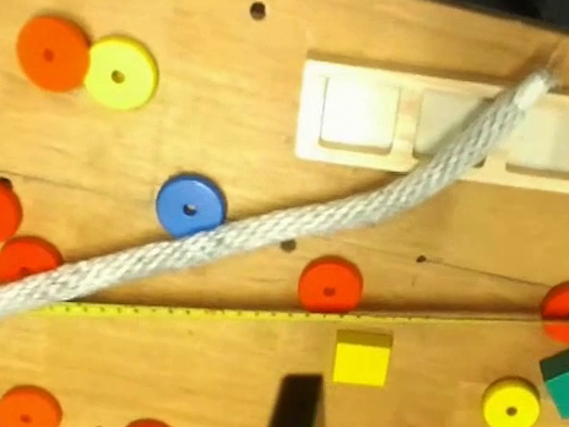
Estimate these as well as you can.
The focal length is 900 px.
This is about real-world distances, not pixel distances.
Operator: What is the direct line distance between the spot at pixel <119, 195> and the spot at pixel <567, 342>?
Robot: 10.9 in
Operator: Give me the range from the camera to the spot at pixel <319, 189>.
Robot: 20.0 in
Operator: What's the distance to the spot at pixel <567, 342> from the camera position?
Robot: 20.9 in
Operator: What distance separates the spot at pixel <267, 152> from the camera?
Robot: 19.8 in
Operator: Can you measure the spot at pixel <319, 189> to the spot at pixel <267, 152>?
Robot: 1.4 in
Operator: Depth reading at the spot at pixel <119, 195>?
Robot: 20.5 in
